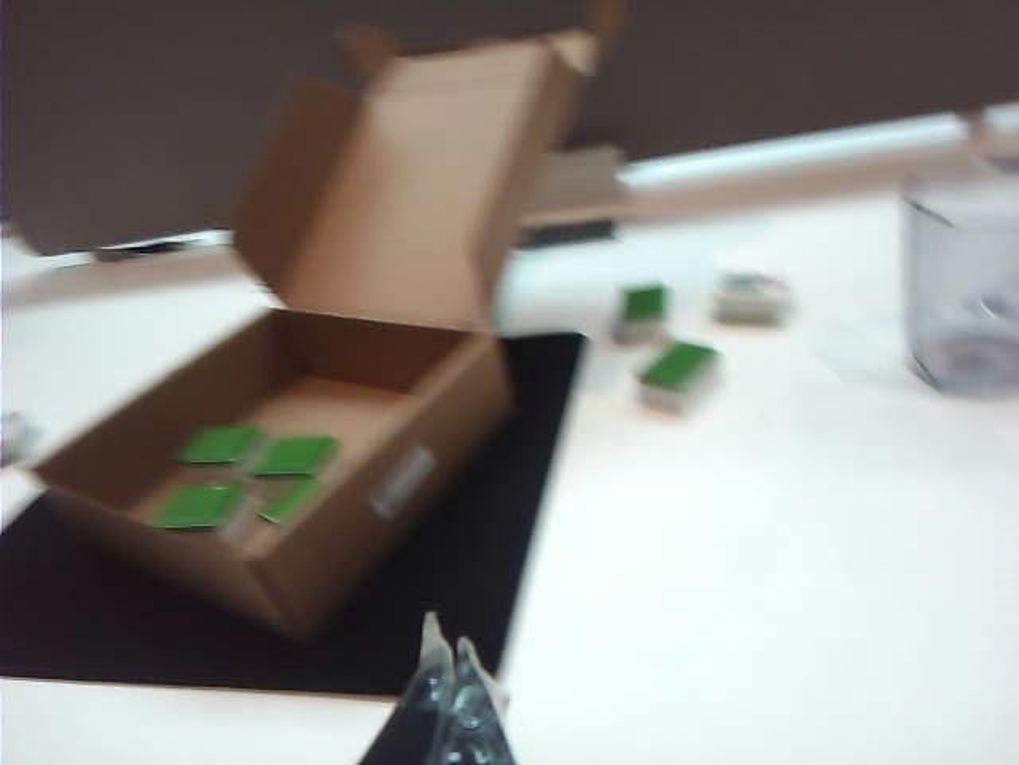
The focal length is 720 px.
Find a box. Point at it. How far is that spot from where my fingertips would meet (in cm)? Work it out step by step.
Where the fingertips would meet: at (450, 662), depth ~ 9.6 cm
Box: at (384, 203), depth ~ 50.8 cm
Forward = object depth - fingertip depth = 50.8 - 9.6 = 41.2 cm
Right of the fingertips ~ -8.5 cm
Down from the fingertips ~ -16.1 cm
Distance = sqrt(forward**2 + right**2 + down**2) = sqrt(41.2**2 + (-8.5)**2 + (-16.1)**2) = 45.0 cm
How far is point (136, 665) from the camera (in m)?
0.35
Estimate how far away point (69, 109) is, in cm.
80.8
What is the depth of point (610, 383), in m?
0.46
